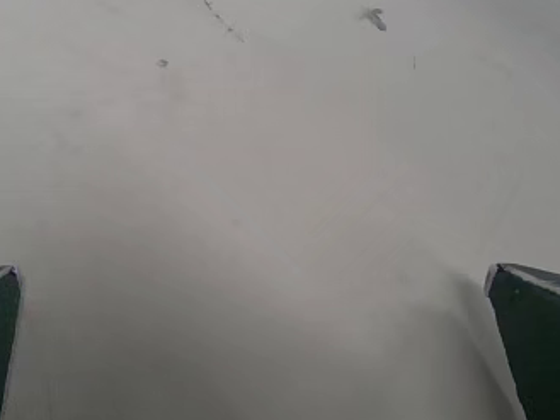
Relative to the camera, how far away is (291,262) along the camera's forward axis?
0.113 m

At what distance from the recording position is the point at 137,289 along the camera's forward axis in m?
0.105

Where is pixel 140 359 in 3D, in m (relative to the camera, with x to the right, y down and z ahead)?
(-0.021, 0.022, 0.098)

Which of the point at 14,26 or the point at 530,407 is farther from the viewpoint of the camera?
the point at 14,26

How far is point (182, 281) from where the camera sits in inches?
4.23

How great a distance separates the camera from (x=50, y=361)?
0.095 meters

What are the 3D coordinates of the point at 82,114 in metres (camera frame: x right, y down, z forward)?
(-0.038, -0.019, 0.128)

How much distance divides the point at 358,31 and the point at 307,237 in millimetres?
61

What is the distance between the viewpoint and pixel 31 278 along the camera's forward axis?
104mm

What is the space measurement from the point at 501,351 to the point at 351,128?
0.168 ft

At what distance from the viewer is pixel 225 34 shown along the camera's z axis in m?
0.149

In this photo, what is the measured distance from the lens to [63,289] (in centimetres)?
10.3

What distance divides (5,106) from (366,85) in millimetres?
73

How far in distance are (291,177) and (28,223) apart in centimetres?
4.8

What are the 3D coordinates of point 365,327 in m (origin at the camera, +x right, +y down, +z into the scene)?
(0.013, 0.019, 0.107)

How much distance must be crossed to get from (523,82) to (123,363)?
104 mm

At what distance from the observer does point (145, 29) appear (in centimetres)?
14.7

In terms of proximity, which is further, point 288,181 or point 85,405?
point 288,181

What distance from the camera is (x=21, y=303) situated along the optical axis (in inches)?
3.98

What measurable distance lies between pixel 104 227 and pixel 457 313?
6.0 cm
